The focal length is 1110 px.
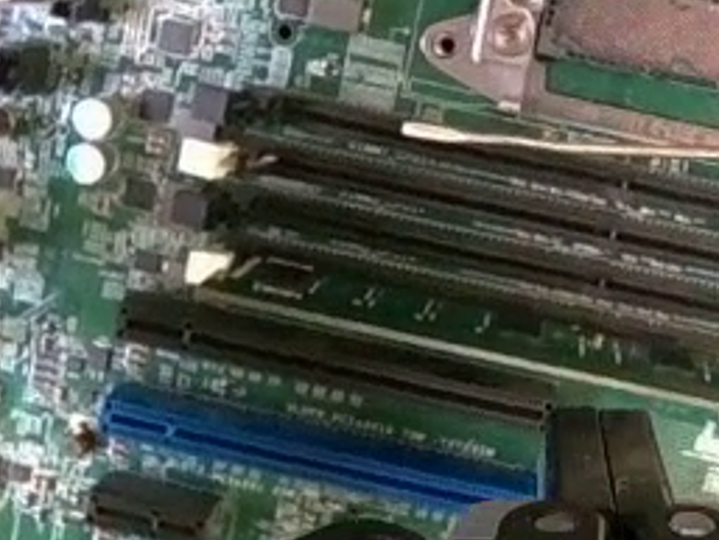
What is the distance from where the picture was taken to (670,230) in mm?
214

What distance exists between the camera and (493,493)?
227mm

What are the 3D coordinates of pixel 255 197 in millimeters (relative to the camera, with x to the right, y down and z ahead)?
(-20, -15, 223)

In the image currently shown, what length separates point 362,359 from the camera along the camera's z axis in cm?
22.5

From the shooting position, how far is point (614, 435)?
146mm

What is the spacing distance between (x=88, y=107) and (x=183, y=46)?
22 millimetres

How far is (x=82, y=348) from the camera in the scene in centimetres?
24.6

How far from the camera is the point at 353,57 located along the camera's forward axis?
8.65 inches

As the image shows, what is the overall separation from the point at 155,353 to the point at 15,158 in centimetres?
5.0

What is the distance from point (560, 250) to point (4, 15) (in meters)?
0.12

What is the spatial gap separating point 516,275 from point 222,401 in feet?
0.23

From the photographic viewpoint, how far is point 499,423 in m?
0.23

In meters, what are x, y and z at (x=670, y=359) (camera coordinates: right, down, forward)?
(0.059, 0.017, 0.206)

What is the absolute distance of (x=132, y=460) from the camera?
250mm

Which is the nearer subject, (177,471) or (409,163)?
(409,163)

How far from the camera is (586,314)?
0.720 ft

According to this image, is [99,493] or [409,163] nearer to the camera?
[409,163]

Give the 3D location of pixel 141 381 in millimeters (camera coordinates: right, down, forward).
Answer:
(-45, 23, 246)

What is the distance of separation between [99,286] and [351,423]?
60 millimetres

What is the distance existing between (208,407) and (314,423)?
0.073 feet
